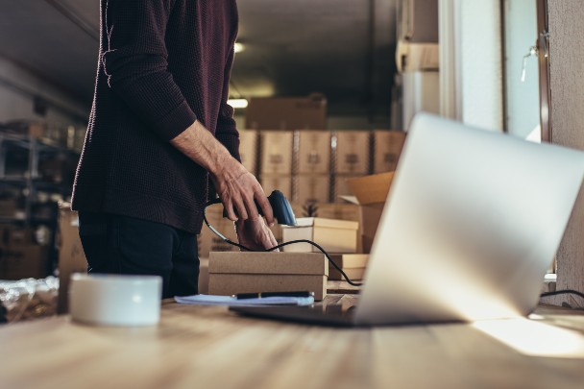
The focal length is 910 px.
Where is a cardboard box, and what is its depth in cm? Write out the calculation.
Location: (267, 273)
Edges: (209, 273), (328, 273)
Span in pixels = 328 − 209 = 119 px
Actual span ≈ 21.7 cm
Depth = focal length × actual span ÷ span in pixels = 910 × 21.7 ÷ 119 = 165.9 cm
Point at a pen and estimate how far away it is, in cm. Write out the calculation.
Location: (273, 295)
Edges: (233, 296), (313, 293)
Span in pixels = √((313 − 233)² + (296 − 293)²) = 80 px
Actual span ≈ 13.8 cm
Depth = focal length × actual span ÷ span in pixels = 910 × 13.8 ÷ 80 = 157.0 cm
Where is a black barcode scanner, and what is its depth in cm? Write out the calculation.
Location: (276, 206)
Edges: (208, 202), (293, 211)
Span in pixels = √((293 − 208)² + (211 − 202)²) = 85 px
Actual span ≈ 17.5 cm
Depth = focal length × actual span ÷ span in pixels = 910 × 17.5 ÷ 85 = 187.4 cm
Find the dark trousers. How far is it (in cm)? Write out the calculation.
Location: (140, 251)
Edges: (79, 229), (198, 271)
Span in pixels = √((198 − 79)² + (271 − 229)²) = 126 px
Actual span ≈ 25.7 cm
Depth = focal length × actual span ÷ span in pixels = 910 × 25.7 ÷ 126 = 185.6 cm
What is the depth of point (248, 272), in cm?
167.1
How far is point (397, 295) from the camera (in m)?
1.21
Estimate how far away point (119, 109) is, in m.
1.87
